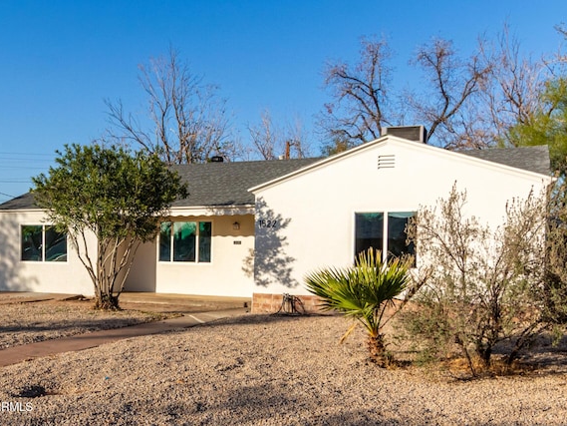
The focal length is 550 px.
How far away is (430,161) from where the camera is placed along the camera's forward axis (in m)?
11.7

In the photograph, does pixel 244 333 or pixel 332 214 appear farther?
pixel 332 214

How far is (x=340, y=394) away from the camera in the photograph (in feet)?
20.0

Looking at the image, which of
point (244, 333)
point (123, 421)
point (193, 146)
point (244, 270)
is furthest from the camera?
point (193, 146)

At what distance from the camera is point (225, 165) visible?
19.4m

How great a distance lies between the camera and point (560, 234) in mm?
6464

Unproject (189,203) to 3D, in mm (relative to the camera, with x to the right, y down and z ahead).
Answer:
(-2657, -283, 15543)

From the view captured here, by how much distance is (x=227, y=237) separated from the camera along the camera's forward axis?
15.9 meters

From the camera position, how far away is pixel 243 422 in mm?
5092

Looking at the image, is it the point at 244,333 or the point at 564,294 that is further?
the point at 244,333

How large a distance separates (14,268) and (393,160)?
12642mm

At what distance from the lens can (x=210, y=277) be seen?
16.0 m

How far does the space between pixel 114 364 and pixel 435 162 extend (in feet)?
25.3

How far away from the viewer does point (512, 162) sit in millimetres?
12532

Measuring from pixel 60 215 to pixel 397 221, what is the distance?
25.4 feet

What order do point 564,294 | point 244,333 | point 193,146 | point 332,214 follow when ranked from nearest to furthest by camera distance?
point 564,294 → point 244,333 → point 332,214 → point 193,146

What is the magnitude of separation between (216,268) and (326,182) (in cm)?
497

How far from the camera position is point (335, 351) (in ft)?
27.4

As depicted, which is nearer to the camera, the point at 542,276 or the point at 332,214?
the point at 542,276

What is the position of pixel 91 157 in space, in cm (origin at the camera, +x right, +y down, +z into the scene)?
(-424, -123, 1207)

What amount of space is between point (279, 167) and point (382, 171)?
612 cm

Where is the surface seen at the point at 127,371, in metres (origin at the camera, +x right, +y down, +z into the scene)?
(-1.97, 1.99, 6.88)

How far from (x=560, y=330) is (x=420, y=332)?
1613 mm
